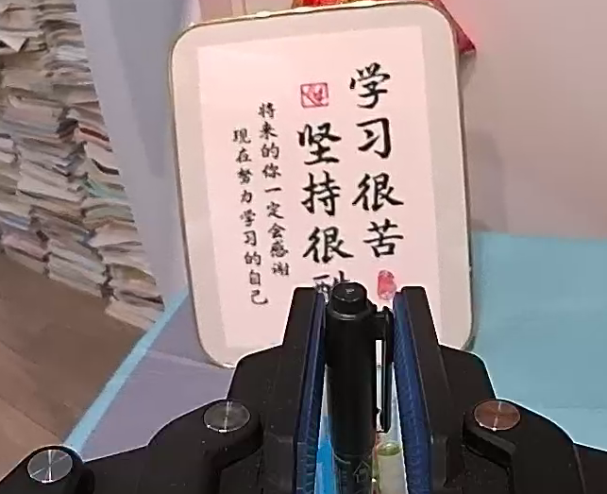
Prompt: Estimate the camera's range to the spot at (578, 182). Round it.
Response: The spot at (578, 182) sits about 62 cm away.

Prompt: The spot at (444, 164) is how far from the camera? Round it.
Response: Around 36 cm.

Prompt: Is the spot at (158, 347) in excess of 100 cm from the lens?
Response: Nope

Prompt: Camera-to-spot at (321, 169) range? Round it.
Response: 37 cm.

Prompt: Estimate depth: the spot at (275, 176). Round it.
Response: I'd estimate 38 cm.

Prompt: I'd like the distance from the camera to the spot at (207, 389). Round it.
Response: About 40 cm.

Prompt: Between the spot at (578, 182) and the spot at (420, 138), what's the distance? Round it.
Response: The distance is about 35 cm.

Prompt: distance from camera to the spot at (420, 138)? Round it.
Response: Maybe 36 cm.

